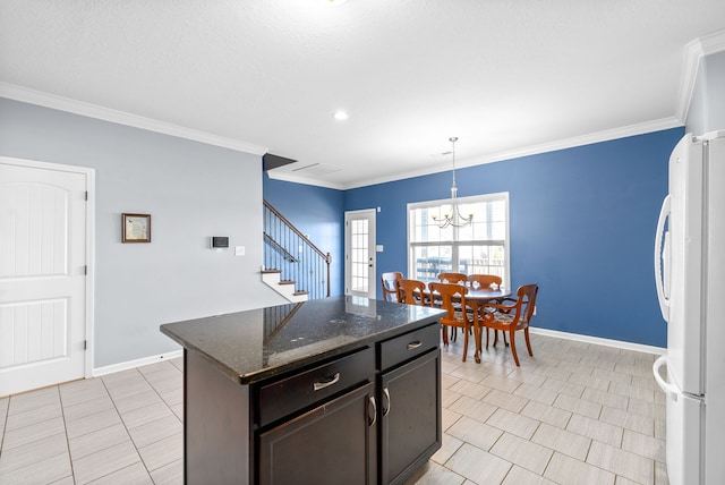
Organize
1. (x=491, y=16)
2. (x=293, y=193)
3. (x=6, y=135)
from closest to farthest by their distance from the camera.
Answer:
(x=491, y=16), (x=6, y=135), (x=293, y=193)

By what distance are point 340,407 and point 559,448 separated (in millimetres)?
1678

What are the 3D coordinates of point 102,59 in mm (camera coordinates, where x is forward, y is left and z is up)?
(2484, 1986, 1397)

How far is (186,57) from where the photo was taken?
247 cm

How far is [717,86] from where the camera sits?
231 centimetres

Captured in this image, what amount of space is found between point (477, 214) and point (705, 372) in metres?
4.22

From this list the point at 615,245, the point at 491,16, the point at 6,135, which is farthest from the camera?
the point at 615,245

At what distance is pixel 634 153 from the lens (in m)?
3.96

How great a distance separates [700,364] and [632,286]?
3.18m

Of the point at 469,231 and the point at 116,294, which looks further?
the point at 469,231

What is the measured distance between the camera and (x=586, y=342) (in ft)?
14.0

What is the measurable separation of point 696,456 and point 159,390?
144 inches

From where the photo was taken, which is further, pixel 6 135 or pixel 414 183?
pixel 414 183

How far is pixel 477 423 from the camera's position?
2385 mm

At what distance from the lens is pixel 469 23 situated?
2.10m

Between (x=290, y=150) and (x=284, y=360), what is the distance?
4192 millimetres

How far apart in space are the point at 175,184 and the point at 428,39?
10.5ft

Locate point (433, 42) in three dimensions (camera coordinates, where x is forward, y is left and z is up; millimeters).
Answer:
(2297, -500, 1412)

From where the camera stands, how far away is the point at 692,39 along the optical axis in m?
2.27

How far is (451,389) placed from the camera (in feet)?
9.66

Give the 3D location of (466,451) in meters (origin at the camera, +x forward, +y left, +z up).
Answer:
(2.06, -0.66, -1.32)

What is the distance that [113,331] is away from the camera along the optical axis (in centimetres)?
340

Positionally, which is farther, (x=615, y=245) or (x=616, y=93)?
(x=615, y=245)
